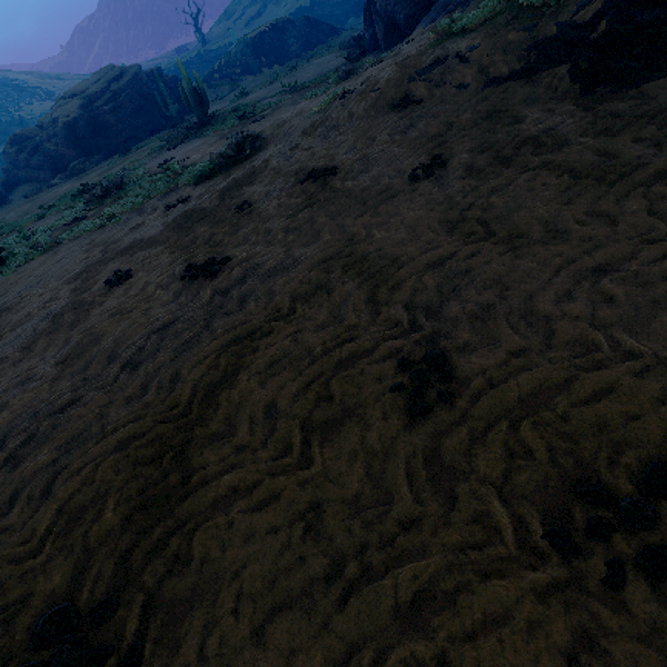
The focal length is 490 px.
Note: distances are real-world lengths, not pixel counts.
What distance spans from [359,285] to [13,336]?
6.02 metres

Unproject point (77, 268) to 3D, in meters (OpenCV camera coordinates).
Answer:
(-5.21, -1.30, 9.75)

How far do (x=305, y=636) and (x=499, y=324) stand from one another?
2.36m

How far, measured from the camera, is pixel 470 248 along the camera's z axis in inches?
178

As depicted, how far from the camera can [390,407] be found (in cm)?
325

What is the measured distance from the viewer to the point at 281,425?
3455 millimetres

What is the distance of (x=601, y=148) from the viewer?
17.1ft

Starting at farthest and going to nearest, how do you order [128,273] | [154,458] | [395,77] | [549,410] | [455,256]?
1. [395,77]
2. [128,273]
3. [455,256]
4. [154,458]
5. [549,410]

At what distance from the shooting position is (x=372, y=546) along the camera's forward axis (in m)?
2.46

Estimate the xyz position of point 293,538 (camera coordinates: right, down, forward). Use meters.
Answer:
(-0.22, 1.11, 2.62)

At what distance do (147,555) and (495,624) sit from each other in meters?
2.00

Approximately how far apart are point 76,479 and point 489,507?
3.12 metres

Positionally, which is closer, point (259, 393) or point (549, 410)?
point (549, 410)

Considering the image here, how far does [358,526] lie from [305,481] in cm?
51

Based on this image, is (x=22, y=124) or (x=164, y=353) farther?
(x=22, y=124)

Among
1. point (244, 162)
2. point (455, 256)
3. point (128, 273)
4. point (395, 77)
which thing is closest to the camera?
point (455, 256)

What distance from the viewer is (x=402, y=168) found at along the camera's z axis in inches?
270

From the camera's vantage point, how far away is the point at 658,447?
2.41m

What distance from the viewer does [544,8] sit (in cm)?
788

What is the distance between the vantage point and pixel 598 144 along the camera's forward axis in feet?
17.3

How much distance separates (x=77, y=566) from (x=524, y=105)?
7.48m

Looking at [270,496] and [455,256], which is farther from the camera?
[455,256]

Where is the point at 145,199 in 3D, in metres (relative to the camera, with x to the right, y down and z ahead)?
(-5.24, -3.70, 13.49)
